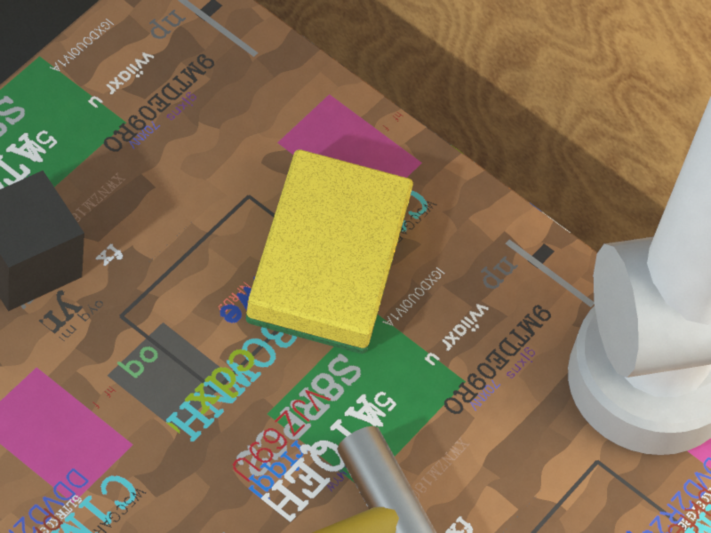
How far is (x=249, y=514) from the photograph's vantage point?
1518mm

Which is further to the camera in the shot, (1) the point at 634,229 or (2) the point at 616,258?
(1) the point at 634,229

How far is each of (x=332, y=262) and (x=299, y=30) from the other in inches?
12.87

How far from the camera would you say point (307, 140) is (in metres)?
1.656

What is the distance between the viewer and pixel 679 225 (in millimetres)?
1419

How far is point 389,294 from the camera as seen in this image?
1.605 metres

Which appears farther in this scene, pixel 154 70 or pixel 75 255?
pixel 154 70

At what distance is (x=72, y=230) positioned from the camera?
1.546m

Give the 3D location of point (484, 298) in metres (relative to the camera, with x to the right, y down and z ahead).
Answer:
(0.077, 0.019, 1.611)

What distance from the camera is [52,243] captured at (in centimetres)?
154.0

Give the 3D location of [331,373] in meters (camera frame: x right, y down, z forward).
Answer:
(-0.014, 0.062, 1.572)

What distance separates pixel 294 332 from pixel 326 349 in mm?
21

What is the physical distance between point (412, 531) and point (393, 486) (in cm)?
2.9

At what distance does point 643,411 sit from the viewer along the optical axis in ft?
5.058

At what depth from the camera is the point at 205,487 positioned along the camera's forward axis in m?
1.524

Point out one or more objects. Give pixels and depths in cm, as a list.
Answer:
- block (36, 242): 153.9 cm

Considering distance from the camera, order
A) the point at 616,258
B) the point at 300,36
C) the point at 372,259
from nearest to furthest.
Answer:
the point at 616,258
the point at 372,259
the point at 300,36

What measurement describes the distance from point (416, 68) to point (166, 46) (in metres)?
0.198
